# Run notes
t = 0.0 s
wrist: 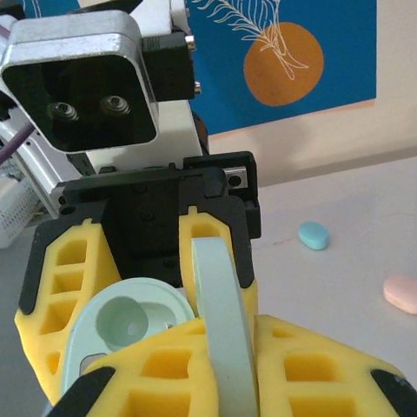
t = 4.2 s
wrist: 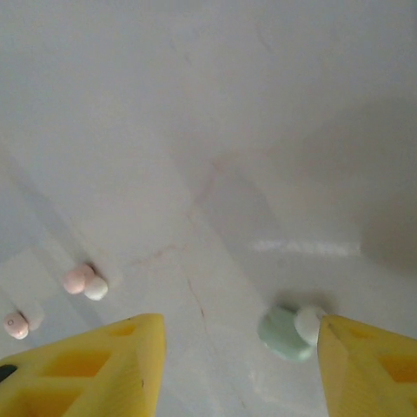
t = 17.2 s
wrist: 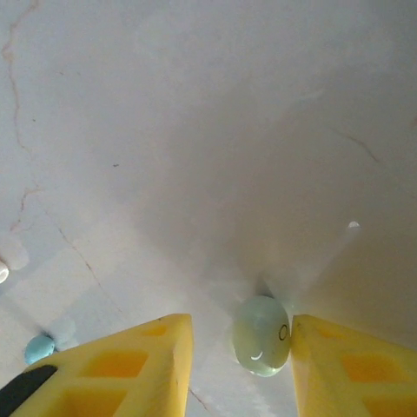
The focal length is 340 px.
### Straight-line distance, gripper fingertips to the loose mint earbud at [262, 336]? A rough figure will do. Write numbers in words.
Eight millimetres.

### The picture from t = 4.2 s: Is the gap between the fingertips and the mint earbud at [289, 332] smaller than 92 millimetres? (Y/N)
Y.

